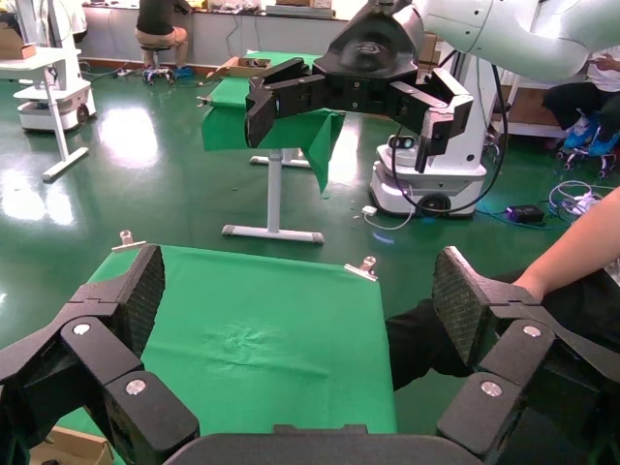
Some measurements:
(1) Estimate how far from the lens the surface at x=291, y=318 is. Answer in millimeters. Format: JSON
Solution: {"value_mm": 795}
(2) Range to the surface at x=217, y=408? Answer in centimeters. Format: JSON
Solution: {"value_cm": 62.2}
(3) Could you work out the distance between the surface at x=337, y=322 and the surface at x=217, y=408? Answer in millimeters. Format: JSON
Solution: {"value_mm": 278}
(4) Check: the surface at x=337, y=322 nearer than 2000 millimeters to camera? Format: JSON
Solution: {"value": true}
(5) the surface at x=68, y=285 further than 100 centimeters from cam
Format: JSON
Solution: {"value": true}
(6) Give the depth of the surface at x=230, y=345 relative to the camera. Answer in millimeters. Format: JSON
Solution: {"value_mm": 726}
